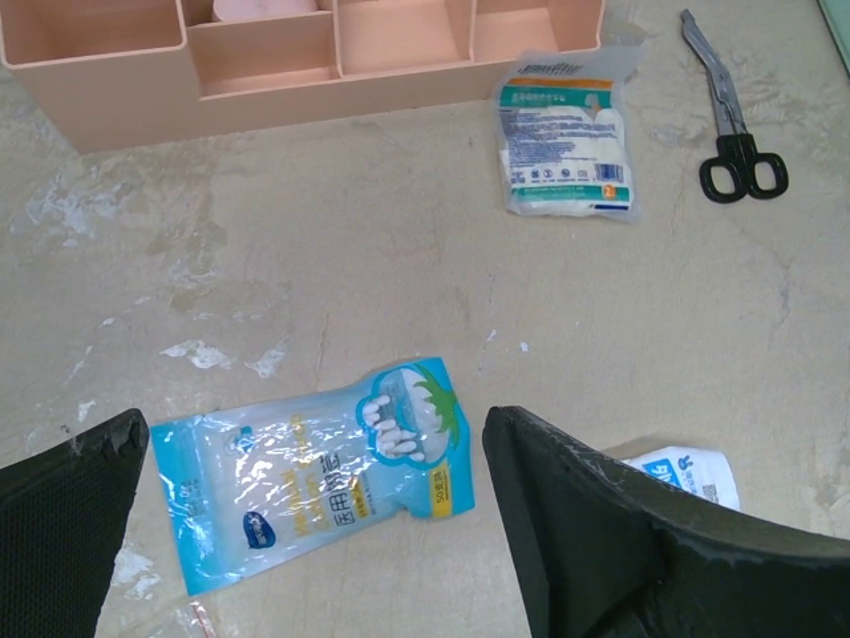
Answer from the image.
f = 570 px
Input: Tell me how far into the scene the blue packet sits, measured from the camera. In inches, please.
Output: About 12.4 inches.
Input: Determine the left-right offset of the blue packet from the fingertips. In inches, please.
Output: 1.1 inches to the left.
